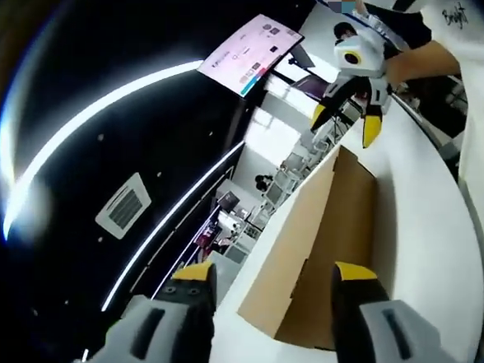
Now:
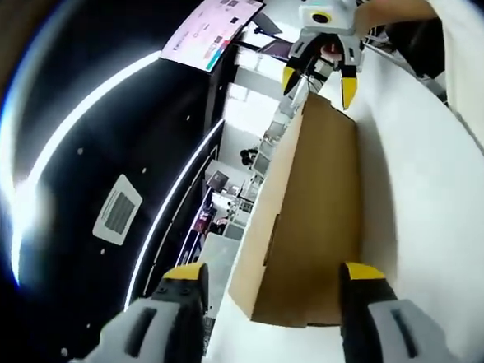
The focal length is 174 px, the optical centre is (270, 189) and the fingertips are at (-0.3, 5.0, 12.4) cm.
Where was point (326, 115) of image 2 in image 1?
[353, 172]
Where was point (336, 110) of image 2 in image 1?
[361, 166]
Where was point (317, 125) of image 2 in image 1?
[344, 180]
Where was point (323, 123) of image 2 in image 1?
[349, 178]
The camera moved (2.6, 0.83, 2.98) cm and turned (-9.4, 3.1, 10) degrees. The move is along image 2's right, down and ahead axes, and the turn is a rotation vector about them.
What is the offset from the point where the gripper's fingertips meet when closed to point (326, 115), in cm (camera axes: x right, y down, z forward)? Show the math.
In image 1: (353, 172)
Lens distortion: too large to triangulate
Depth ≈ 22.0 cm
Right of the camera ≈ 7.9 cm
Down from the camera ≈ -10.4 cm
Offset = (right, down, depth) - fingertips = (7.9, -10.4, 22.0) - (-0.3, 5.0, 12.4) = (8.2, -15.4, 9.6) cm
Between the fingers? no
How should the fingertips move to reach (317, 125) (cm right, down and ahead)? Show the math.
In image 1: (344, 180)
Lens distortion: too large to triangulate
Depth ≈ 19.9 cm
Right of the camera ≈ 5.8 cm
Down from the camera ≈ -7.9 cm
Offset = (right, down, depth) - fingertips = (5.8, -7.9, 19.9) - (-0.3, 5.0, 12.4) = (6.1, -12.9, 7.5) cm
Between the fingers? no
